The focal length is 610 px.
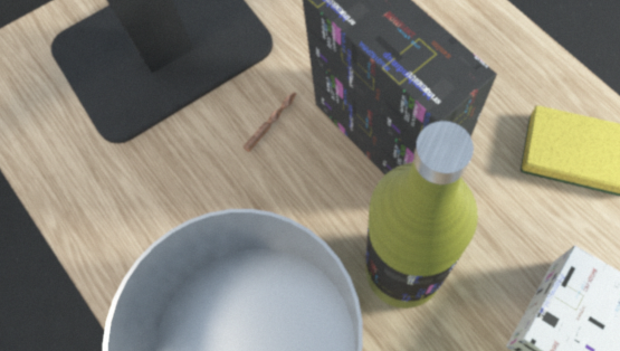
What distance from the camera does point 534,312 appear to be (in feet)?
1.75

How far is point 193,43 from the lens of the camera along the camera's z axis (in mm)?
702

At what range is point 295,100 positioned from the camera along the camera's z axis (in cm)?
67.8

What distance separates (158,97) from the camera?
680 mm

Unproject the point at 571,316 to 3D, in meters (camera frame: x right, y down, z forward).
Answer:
(0.219, 0.118, 0.513)

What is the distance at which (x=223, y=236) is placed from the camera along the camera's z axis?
0.57 m

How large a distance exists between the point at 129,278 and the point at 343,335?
0.20 meters

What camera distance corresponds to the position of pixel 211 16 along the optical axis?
0.71m

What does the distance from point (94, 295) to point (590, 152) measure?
0.51 metres

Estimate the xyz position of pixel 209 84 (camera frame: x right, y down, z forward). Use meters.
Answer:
(-0.111, -0.101, 0.681)

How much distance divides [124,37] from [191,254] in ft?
0.95

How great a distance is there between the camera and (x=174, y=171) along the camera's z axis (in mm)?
658

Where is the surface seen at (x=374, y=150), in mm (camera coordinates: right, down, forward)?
(65, -25, 610)

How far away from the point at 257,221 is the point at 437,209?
0.20 metres

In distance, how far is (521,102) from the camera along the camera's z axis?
25.92 inches

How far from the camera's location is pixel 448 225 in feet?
1.28
